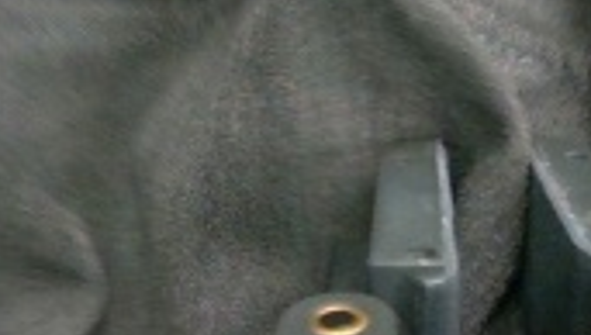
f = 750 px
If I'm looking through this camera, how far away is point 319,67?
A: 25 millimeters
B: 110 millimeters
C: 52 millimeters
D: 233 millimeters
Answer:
B
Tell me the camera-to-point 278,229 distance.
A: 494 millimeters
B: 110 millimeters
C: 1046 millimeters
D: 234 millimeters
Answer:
B
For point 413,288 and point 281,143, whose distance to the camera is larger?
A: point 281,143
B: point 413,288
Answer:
A
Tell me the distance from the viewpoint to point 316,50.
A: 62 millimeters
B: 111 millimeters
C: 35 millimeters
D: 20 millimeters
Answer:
B
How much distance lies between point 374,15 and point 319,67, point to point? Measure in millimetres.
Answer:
11 millimeters.
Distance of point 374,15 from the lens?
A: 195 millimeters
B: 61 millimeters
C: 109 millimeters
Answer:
C
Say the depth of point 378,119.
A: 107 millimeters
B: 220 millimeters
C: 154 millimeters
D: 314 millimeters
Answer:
A
